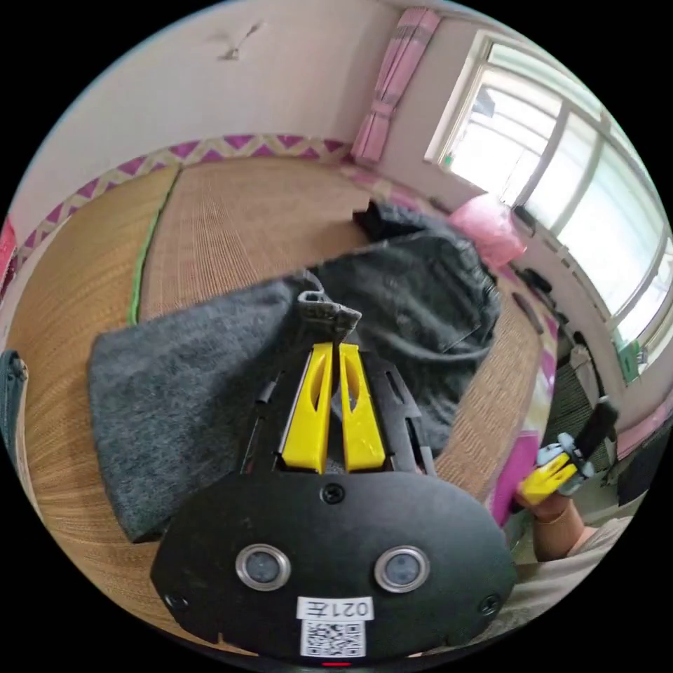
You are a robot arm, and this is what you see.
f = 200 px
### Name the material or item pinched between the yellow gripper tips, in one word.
Fabric

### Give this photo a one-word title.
Laundry

### How far from the camera would you say pixel (467, 187) is?
roughly 100.7 cm

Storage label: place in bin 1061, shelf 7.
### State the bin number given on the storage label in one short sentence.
The bin number is 1061.

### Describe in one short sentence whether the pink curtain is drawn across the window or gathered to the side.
The pink curtain is gathered to the side of the window.

### Under 8 cm from the camera, the gray jeans at (209, 379)?
no

### What is the Euclidean distance between pixel (182, 229) and pixel (207, 256)?
roughly 18.5 cm

### What's the straight distance from pixel (246, 229) over to the gray jeans at (209, 379)?
roughly 38.8 cm

